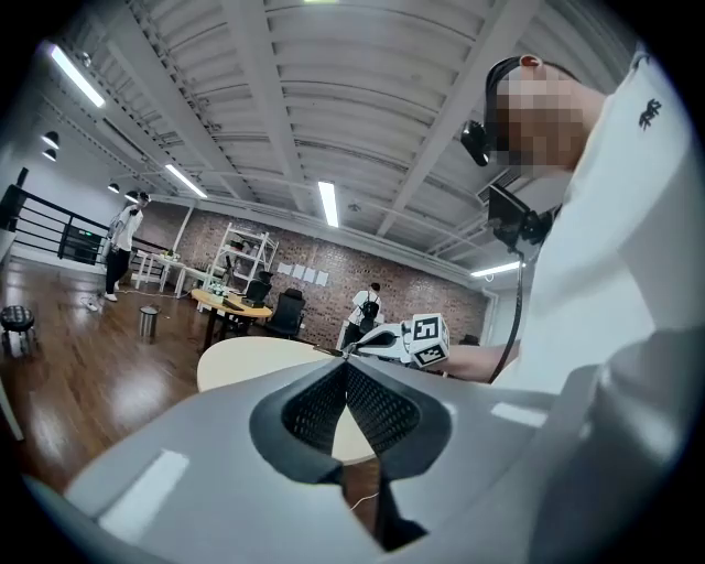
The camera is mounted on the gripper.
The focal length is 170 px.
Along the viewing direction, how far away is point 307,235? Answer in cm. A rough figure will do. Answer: 323 centimetres
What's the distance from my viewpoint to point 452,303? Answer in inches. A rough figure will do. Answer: 131 inches
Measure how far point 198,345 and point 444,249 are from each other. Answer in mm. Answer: 4024 millimetres
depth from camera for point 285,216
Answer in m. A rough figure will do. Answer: 3.11 metres
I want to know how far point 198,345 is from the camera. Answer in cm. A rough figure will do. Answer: 149 centimetres
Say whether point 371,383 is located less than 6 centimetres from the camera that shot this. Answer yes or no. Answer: No
